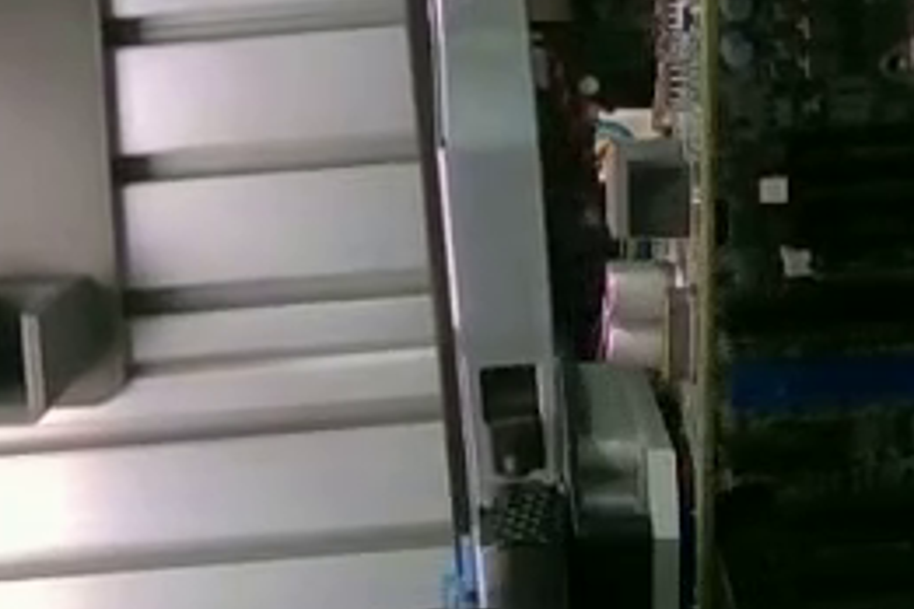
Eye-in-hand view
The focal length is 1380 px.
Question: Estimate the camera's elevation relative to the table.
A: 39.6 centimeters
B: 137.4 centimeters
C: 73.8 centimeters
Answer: A

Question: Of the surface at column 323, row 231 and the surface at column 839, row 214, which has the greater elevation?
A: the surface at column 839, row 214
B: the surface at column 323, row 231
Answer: A

